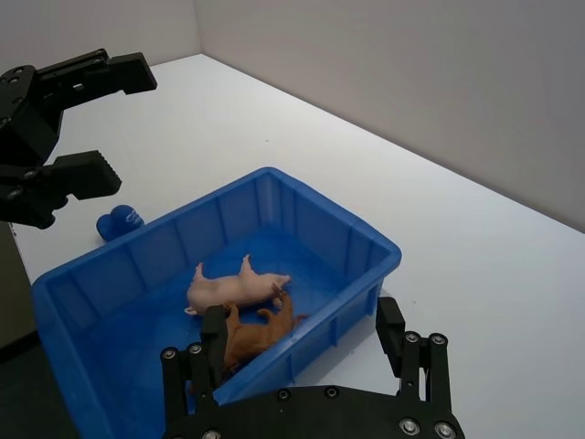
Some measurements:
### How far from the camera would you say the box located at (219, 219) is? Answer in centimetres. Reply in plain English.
Depth: 36.9 centimeters.

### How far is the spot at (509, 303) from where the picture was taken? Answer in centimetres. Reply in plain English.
33.6 centimeters, roughly.

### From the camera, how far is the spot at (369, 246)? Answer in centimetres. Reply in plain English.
About 30.8 centimeters from the camera.

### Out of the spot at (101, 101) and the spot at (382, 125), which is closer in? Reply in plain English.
I'd say the spot at (382, 125).

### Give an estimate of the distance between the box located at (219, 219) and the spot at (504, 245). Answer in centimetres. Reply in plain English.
~30.6 centimeters

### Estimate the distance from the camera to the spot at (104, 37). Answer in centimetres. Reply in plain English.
Around 74.2 centimeters.

